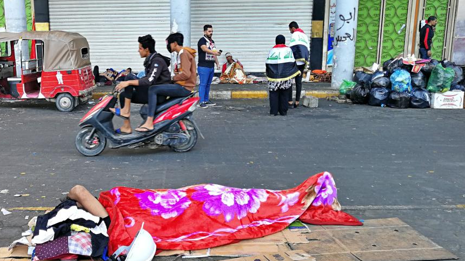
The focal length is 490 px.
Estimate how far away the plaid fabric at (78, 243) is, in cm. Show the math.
Endpoints: (82, 231), (82, 255)
Actual size ≈ 17.2 cm
Size in pixels = 255 - 231 = 24 px
Distance = focal length * actual size / size in pixels = 490 * 17.2 / 24 = 351.2 cm
